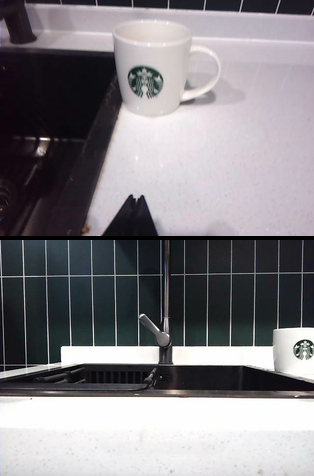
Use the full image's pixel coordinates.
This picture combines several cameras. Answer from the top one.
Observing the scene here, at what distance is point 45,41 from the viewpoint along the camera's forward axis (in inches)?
17.87

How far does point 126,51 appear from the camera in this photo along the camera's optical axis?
0.226 m

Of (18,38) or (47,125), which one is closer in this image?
(18,38)

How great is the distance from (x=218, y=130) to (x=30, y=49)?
1.185 feet

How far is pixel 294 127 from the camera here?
0.861 feet

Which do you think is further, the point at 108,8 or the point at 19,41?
the point at 108,8

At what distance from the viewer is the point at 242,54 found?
439 mm

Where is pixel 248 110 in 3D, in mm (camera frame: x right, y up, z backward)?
(115, 9, -288)

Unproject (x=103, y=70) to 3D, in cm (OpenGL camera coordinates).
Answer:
(-10.5, 8.6, -40.9)

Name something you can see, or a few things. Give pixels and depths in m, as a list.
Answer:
- white mug (153, 69): 0.229 m

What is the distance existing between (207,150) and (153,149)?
5.6cm

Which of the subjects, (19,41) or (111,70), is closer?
(111,70)

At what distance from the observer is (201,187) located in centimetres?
19.4

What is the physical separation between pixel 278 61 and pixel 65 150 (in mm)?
464

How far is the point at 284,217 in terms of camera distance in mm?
175

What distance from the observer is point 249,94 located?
319 millimetres

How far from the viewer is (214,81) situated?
263 mm

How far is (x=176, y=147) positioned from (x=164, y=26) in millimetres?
149
